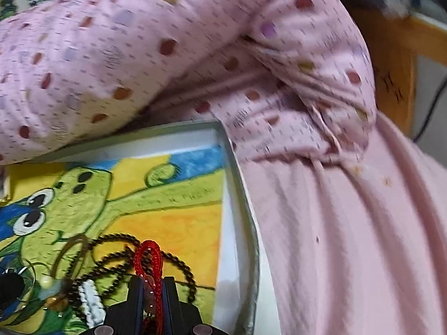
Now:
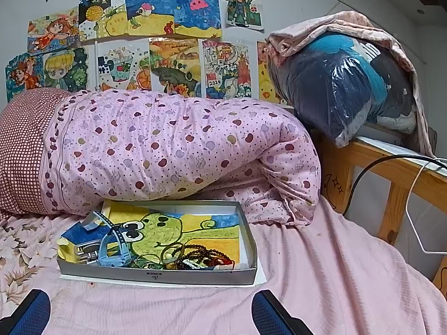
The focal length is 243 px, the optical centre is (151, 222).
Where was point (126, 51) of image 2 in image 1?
out of view
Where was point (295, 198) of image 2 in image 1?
[334, 105]
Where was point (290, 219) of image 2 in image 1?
[330, 149]
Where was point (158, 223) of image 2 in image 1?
[75, 186]
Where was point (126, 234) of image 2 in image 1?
[23, 219]
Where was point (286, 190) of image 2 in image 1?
[314, 90]
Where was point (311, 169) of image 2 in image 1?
[356, 49]
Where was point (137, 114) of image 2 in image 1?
[25, 25]
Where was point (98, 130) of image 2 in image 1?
out of view
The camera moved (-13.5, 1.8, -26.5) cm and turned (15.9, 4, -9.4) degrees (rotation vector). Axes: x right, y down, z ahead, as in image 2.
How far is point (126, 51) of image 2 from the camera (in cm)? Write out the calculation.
Same point in image 1: out of view, so can't triangulate
Estimated depth ~ 100.3 cm
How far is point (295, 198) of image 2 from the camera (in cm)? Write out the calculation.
Same point in image 1: (334, 105)
Lens distortion: too large to triangulate
Estimated depth ~ 47.7 cm
